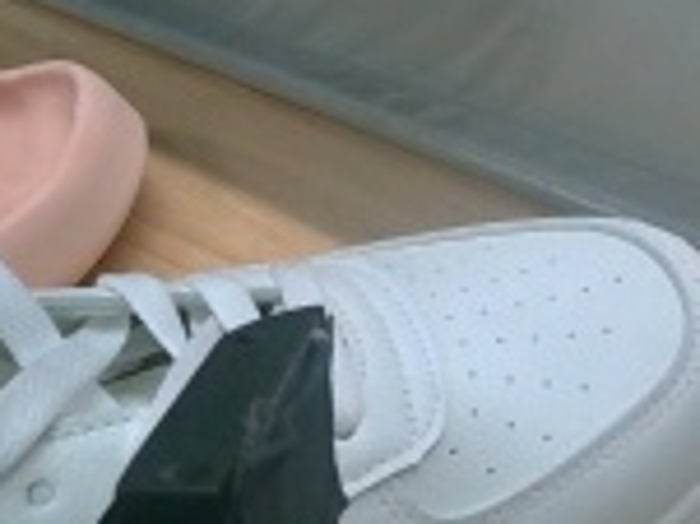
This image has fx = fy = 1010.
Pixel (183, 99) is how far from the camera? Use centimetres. 38.3 cm
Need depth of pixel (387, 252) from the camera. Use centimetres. 21.5 cm
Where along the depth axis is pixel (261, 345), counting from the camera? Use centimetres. 9.6 cm
